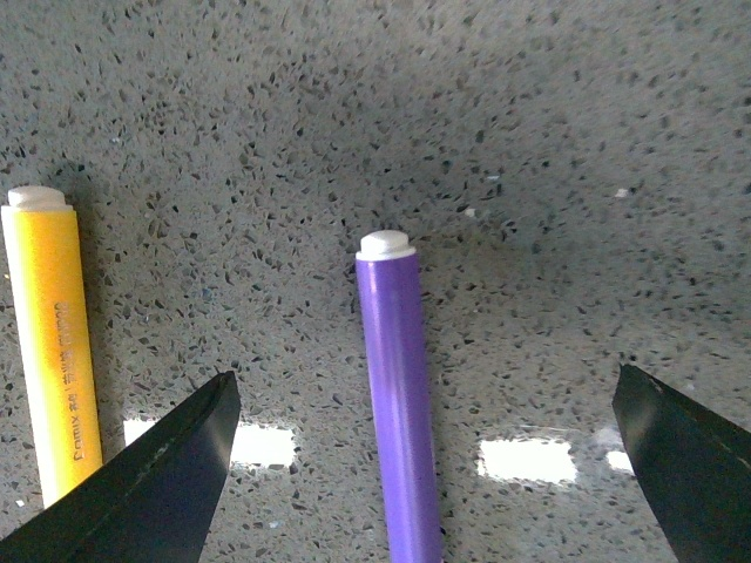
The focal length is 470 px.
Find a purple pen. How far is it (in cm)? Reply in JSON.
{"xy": [387, 258], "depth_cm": 11.4}
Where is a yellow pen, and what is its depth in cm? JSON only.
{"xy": [40, 225], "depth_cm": 11.8}
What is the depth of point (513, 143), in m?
0.12
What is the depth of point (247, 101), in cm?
12.2
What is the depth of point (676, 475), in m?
0.08
